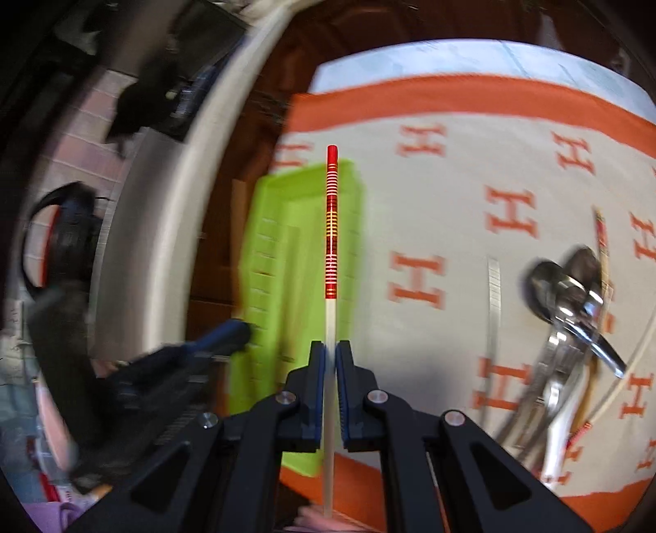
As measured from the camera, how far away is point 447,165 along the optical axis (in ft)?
0.67

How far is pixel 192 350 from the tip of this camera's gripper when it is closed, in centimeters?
9.9

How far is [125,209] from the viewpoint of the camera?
9.95 inches

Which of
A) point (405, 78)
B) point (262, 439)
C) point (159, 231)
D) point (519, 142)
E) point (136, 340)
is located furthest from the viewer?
point (159, 231)

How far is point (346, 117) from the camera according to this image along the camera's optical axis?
27.8 centimetres

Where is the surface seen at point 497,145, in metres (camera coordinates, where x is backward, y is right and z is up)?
(-0.178, 0.166, 0.134)

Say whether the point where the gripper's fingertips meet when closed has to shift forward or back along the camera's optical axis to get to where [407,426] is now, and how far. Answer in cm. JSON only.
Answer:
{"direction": "back", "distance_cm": 6.6}

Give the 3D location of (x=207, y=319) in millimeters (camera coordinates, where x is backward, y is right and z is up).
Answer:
(-349, -186, -58)

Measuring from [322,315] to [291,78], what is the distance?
58.1cm

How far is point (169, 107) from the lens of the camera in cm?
42.3

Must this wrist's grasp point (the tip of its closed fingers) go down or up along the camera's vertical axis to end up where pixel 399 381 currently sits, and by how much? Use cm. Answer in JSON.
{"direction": "down", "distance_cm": 5.0}

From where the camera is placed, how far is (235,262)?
39.4 cm

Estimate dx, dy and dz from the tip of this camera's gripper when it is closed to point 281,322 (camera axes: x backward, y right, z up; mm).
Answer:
(-141, -53, -9)

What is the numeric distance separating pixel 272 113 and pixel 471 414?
0.57 m

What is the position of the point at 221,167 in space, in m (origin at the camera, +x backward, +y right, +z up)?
(-0.346, -0.172, 0.183)

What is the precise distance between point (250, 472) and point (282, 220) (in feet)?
0.90

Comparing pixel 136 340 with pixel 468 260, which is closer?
pixel 468 260

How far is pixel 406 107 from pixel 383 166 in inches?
3.69

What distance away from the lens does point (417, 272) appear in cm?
20.8

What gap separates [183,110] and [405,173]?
1.670ft

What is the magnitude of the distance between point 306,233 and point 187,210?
0.17 metres

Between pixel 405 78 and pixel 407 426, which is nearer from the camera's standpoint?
pixel 407 426

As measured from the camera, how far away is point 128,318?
0.27 meters

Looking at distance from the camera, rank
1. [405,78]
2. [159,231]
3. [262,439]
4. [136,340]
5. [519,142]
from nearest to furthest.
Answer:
1. [262,439]
2. [519,142]
3. [405,78]
4. [136,340]
5. [159,231]

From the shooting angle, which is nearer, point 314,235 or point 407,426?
point 407,426

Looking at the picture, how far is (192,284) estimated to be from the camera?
0.33 meters

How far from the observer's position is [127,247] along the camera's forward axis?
0.26m
